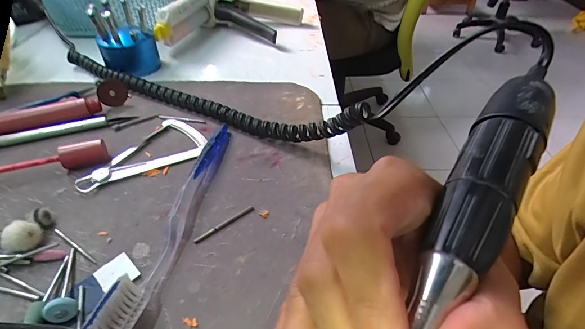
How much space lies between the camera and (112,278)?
19.1cm

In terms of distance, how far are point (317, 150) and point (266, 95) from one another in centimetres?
10.1

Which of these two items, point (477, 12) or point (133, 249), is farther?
point (477, 12)

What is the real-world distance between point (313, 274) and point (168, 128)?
23.0cm

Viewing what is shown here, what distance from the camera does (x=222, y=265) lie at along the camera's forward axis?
0.654ft

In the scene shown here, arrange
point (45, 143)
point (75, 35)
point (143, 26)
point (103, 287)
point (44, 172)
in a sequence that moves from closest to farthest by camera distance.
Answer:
point (103, 287), point (44, 172), point (45, 143), point (143, 26), point (75, 35)

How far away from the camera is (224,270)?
19.7cm

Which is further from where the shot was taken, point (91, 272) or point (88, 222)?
point (88, 222)

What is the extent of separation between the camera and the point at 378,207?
0.11 m

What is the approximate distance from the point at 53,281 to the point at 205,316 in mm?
90

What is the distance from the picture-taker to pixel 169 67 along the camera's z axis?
1.284 feet

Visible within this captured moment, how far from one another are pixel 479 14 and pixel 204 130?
276.8cm

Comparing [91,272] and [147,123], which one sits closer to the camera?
[91,272]

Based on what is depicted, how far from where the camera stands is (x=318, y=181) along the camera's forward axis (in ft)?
0.83

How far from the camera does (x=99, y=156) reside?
0.26m

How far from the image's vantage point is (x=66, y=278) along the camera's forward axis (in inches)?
7.46

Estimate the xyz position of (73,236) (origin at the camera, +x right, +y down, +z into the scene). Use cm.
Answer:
(-13.7, 4.5, 21.2)

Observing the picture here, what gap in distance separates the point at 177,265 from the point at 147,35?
27.9cm

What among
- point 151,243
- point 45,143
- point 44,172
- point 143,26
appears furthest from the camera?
point 143,26

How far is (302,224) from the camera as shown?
0.730 ft

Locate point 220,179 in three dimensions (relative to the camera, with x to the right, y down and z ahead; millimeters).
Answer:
(-54, 11, 252)

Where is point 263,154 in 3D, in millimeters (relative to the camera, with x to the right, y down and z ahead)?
(-23, -8, 275)

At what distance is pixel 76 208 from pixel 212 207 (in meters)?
0.09
